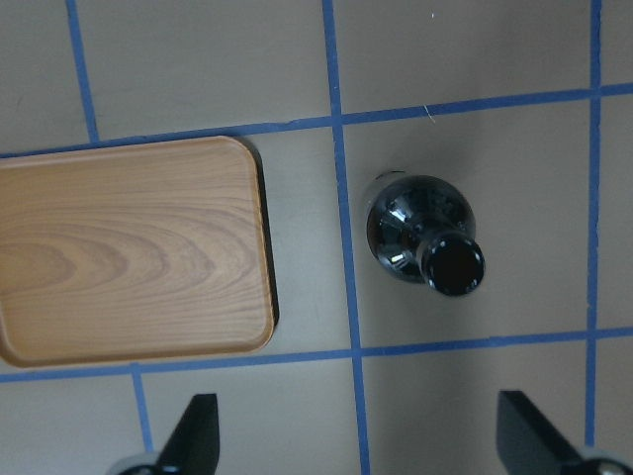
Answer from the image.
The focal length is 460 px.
The point at <4, 99> is how far from the camera? Roughly is fine. Spell it out.
Four hundred fifty-five millimetres.
Is distance camera to the point at <310, 428> smaller than 220 millimetres?
No.
Would the point at <453, 248> be farther from the viewpoint than the point at <19, 197>?
No.
Has the point at <52, 239> got more than 300 millimetres of space between it and the camera?
Yes.
